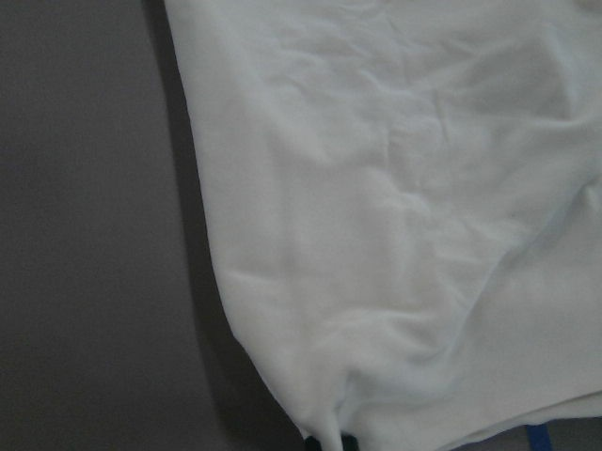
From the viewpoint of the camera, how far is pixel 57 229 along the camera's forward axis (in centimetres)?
15.9

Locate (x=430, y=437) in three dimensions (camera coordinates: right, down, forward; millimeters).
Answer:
(49, 80, 166)

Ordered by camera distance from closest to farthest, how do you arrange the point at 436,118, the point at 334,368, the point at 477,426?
the point at 334,368
the point at 477,426
the point at 436,118

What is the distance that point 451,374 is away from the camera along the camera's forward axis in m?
0.170

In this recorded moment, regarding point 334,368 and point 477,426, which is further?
point 477,426

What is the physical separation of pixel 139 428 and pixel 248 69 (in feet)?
0.466

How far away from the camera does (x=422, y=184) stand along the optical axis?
0.605ft

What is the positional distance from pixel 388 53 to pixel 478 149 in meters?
0.059

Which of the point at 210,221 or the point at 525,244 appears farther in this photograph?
the point at 525,244

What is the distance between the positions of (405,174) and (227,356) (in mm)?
102

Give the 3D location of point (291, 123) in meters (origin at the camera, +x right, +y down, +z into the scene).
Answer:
(-0.004, -0.042, 0.177)

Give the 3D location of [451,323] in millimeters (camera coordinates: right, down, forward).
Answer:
(58, 37, 168)

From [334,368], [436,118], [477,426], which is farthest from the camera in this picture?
[436,118]

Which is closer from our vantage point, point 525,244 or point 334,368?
point 334,368

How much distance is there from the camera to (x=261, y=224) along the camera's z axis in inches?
6.51

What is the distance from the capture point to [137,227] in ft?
0.541

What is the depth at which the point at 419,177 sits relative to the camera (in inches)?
7.27

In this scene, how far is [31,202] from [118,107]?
4.8 cm

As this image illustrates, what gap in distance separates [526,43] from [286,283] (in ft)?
0.544

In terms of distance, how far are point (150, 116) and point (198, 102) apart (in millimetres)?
20

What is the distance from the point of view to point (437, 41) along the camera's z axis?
0.200 metres

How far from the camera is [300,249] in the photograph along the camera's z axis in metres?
0.166

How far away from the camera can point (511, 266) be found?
0.608 feet
